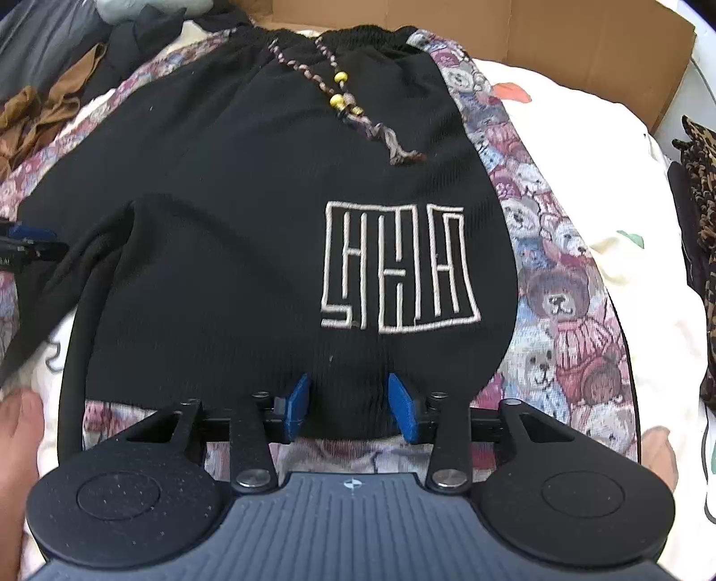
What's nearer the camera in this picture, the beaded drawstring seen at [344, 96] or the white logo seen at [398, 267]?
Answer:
the white logo
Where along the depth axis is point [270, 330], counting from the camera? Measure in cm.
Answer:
approx. 16.5 cm
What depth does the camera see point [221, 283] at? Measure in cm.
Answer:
approx. 17.9 cm
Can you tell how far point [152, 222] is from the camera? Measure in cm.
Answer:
approx. 20.0 cm
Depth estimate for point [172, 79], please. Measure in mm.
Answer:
approx. 315 mm
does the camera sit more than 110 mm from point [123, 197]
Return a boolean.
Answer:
true
